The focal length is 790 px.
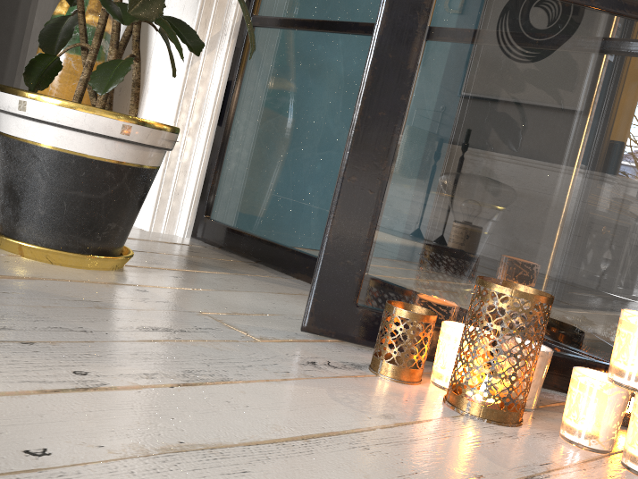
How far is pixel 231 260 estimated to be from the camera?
2018 millimetres

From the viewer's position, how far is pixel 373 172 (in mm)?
1308

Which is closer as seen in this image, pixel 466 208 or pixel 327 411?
pixel 327 411

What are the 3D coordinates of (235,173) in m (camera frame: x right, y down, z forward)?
(-0.23, -0.18, 2.18)

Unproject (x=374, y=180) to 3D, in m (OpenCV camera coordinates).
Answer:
(0.09, -0.10, 1.31)

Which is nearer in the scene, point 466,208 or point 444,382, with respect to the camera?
point 444,382

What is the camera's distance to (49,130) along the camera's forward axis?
1.37m

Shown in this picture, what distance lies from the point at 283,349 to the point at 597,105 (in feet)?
2.16

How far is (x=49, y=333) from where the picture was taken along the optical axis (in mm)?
1004

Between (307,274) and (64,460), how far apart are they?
1.30 meters

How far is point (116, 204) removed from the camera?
1461 millimetres

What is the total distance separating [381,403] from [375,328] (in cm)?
28

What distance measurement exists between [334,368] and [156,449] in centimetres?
49

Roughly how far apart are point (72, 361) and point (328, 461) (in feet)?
1.06

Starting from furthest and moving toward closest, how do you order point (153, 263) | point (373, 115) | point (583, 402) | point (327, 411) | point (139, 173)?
point (153, 263)
point (139, 173)
point (373, 115)
point (583, 402)
point (327, 411)

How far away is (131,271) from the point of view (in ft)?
5.10

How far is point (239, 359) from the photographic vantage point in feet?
3.62

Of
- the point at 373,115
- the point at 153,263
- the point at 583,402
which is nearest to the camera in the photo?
the point at 583,402

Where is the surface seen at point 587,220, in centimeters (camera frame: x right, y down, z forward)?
(45, -3, 134)

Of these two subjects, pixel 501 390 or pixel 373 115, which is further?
pixel 373 115

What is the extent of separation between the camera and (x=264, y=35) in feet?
7.07

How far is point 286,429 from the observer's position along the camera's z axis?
88 centimetres

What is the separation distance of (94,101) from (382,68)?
65 cm
